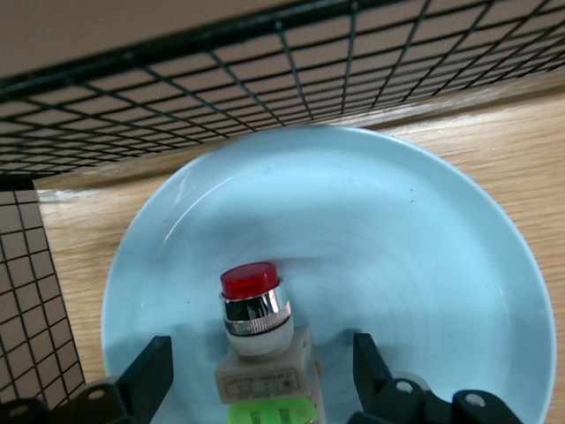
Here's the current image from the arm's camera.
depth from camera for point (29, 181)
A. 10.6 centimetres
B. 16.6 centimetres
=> B
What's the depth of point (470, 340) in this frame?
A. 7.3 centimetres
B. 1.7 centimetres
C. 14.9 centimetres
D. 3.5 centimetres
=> C
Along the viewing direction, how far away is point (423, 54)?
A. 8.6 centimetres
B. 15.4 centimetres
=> A
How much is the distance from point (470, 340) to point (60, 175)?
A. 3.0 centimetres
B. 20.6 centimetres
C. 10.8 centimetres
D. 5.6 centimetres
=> B
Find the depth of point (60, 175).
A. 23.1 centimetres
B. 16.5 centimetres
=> B
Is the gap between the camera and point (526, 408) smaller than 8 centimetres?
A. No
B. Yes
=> A
